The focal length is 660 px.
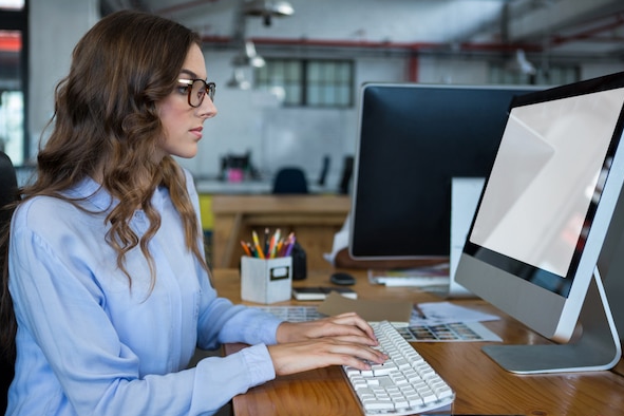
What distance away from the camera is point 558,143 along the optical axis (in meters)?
1.04

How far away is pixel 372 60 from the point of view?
459 inches

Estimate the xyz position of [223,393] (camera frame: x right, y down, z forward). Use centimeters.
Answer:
(-12, 26, 92)

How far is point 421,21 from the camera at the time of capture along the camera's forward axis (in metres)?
11.2

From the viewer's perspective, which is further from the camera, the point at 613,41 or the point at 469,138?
the point at 613,41

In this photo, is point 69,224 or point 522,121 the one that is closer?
point 69,224

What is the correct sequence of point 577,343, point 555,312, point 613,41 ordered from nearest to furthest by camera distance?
point 555,312, point 577,343, point 613,41

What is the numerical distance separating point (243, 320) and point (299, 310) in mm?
204

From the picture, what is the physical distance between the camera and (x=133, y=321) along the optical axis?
1.03m

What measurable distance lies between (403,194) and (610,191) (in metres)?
0.75

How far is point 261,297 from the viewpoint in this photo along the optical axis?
59.0 inches

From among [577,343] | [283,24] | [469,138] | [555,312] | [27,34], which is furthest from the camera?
[283,24]

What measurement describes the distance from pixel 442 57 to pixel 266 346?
11.3 metres

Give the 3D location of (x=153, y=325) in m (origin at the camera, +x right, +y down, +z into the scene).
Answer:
(-0.25, 0.19, 1.06)

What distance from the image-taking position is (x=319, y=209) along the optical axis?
3609 millimetres

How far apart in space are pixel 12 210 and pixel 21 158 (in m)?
6.06

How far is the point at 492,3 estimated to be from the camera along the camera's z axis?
36.0 feet

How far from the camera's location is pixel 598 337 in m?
1.05

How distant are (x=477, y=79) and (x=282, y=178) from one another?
7338 mm

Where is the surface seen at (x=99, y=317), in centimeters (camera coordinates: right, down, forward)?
(-30, 15, 93)

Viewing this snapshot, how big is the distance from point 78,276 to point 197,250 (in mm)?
342

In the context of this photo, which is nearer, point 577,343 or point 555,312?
point 555,312

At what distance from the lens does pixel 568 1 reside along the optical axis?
891cm
